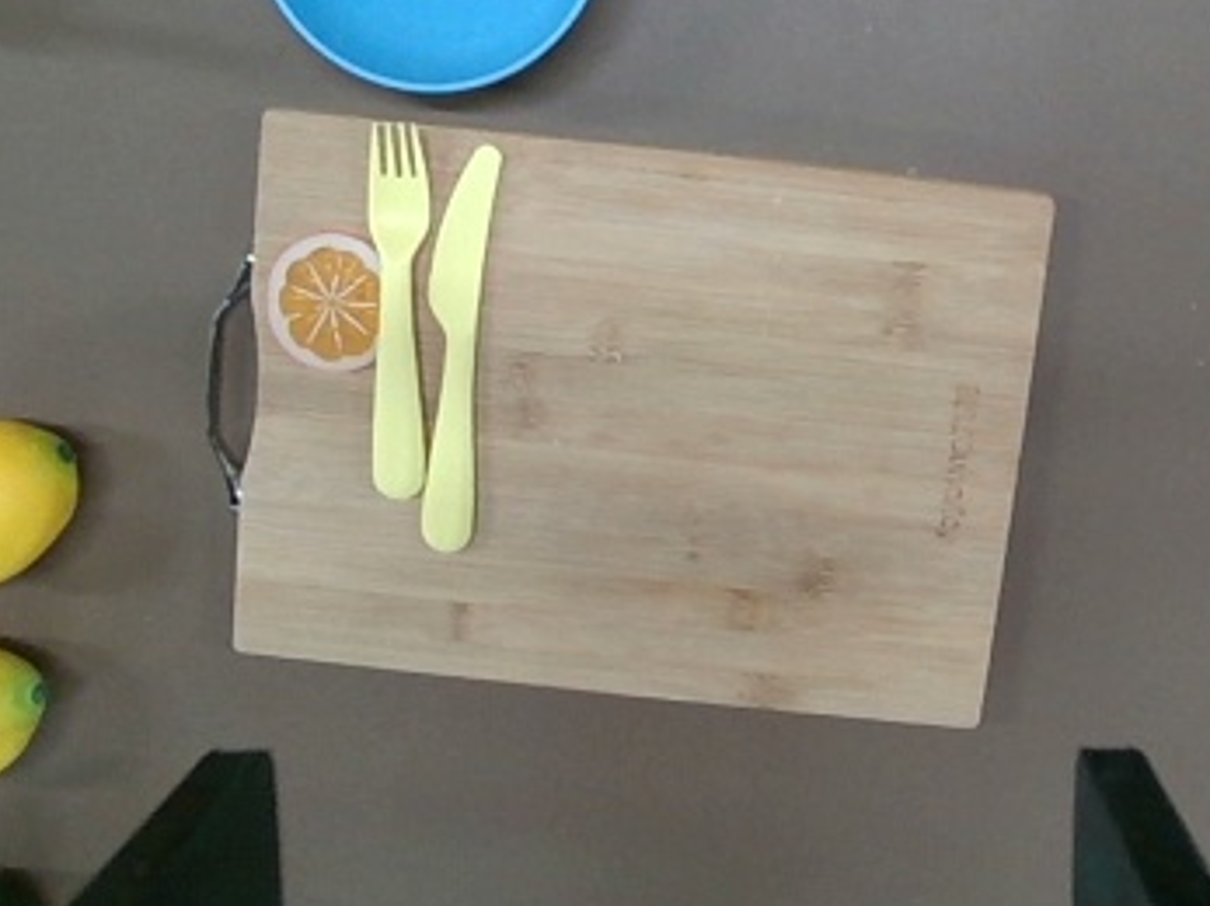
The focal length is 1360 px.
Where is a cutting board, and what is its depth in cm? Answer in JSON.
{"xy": [758, 367], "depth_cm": 56.9}
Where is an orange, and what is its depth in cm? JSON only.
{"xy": [322, 290], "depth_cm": 56.0}
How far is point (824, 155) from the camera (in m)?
0.570
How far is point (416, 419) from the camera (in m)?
0.567
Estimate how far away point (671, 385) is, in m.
0.570
